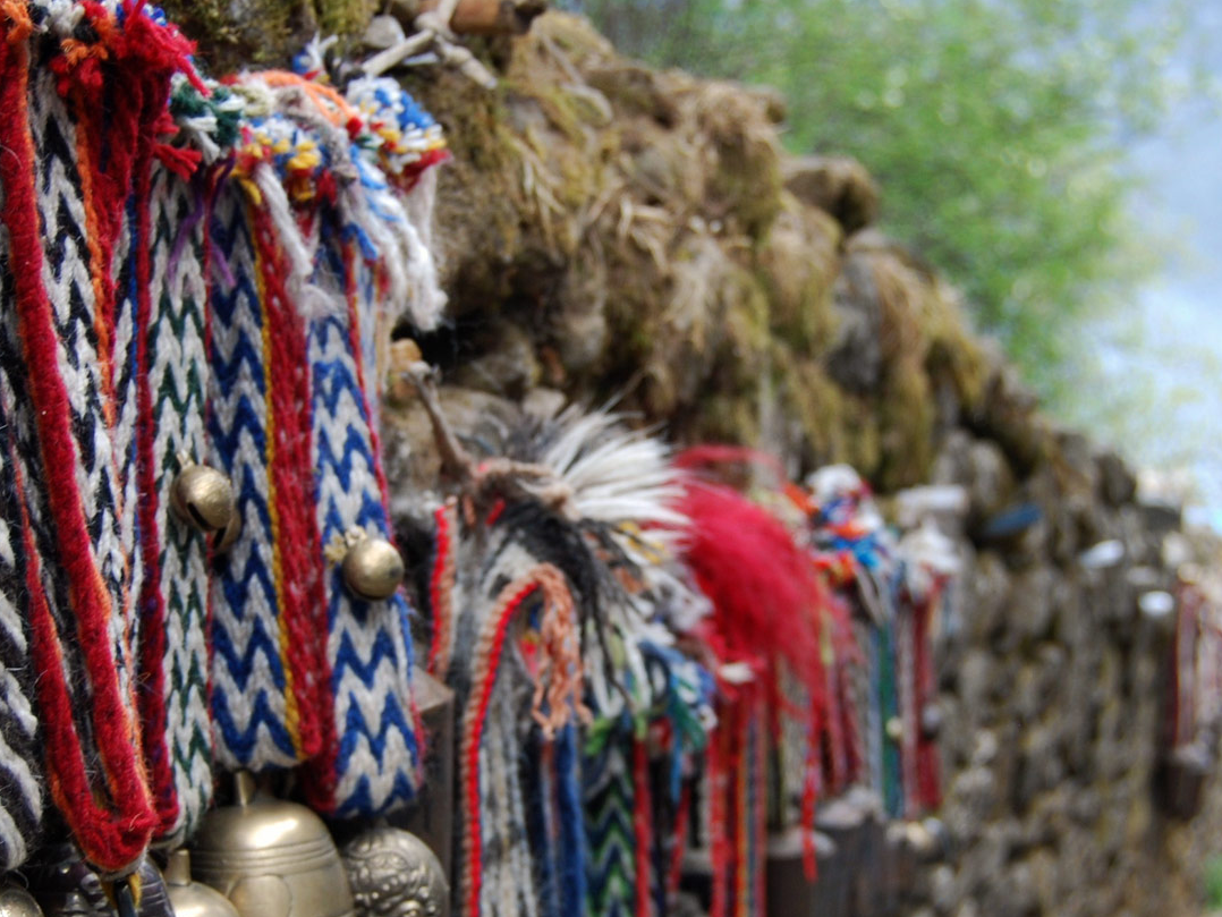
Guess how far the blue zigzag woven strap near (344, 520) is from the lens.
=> 1055 millimetres
